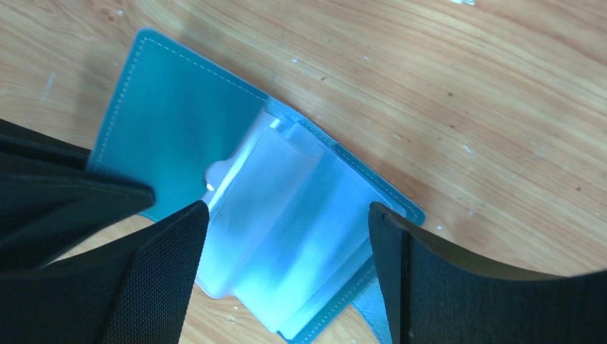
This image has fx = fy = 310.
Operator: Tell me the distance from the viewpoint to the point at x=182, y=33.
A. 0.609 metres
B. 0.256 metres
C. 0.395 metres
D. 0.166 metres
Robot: D
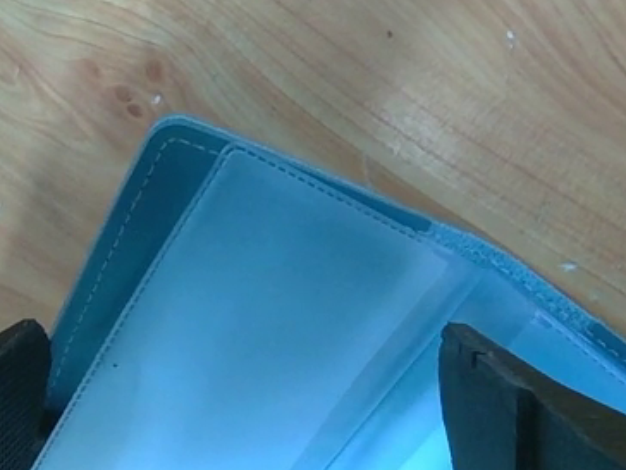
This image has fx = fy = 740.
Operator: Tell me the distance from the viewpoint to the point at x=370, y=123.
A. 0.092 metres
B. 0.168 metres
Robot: B
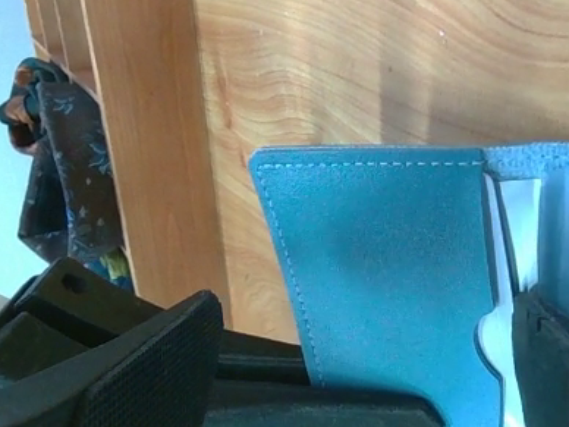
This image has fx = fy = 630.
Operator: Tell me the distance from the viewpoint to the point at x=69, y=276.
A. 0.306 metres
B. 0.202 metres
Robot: B
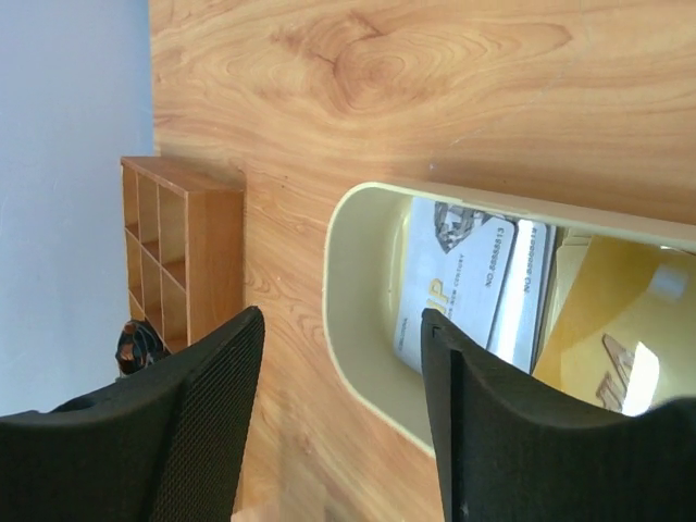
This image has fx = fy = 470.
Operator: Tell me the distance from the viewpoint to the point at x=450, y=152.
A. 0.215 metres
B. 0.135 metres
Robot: A
